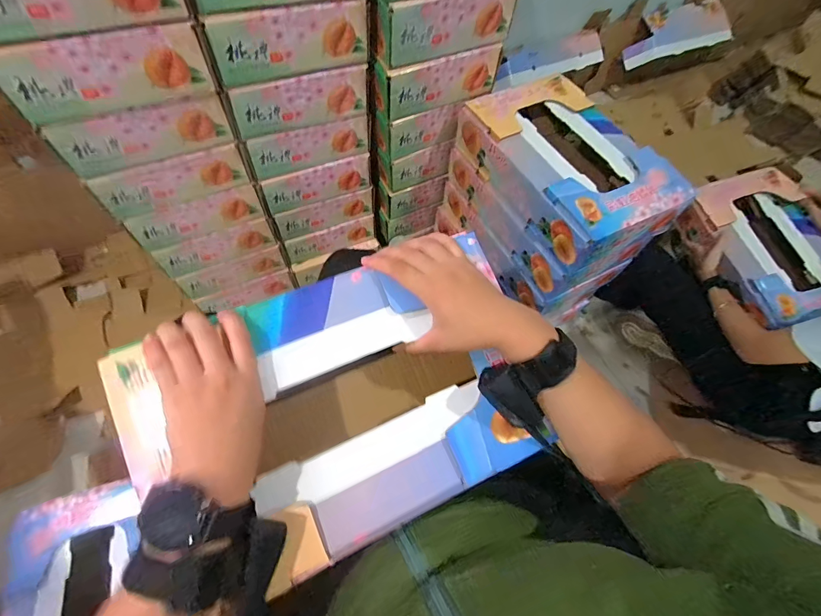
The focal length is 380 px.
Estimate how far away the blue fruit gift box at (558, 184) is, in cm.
74.7
